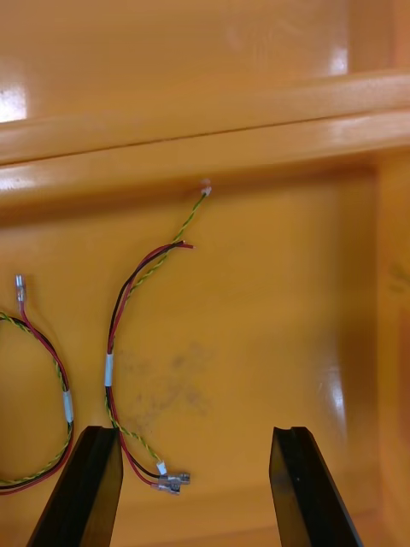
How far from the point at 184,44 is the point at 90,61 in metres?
0.052

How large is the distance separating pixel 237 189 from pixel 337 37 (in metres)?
0.100

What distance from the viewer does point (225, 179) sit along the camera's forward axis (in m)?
0.180

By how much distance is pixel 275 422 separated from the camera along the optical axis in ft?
0.796

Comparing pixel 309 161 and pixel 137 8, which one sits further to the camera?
pixel 137 8

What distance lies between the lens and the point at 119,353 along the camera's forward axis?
22.4 cm

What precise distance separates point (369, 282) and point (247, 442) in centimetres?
14.3

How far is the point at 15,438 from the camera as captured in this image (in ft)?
0.769

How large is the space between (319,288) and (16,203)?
180mm

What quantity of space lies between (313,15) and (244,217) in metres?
0.116

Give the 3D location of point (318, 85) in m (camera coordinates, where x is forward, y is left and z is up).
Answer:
(0.134, -0.048, 0.075)

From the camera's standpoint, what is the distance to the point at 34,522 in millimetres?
253

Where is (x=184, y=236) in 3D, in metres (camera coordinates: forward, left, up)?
(0.208, 0.008, 0.023)

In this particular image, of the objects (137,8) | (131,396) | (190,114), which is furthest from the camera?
(131,396)

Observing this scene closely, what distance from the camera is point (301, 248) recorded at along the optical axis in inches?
8.45

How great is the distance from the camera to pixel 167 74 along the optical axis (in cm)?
18.7

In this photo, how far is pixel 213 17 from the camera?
0.181 metres

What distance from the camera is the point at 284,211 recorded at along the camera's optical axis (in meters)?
0.209

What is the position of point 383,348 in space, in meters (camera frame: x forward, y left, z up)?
(0.228, -0.126, -0.051)

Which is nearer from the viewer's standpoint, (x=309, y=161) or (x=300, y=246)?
(x=309, y=161)

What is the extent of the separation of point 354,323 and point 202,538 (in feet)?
0.674

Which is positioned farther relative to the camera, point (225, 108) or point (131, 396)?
point (131, 396)

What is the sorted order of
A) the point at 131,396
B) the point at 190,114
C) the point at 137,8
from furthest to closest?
1. the point at 131,396
2. the point at 137,8
3. the point at 190,114
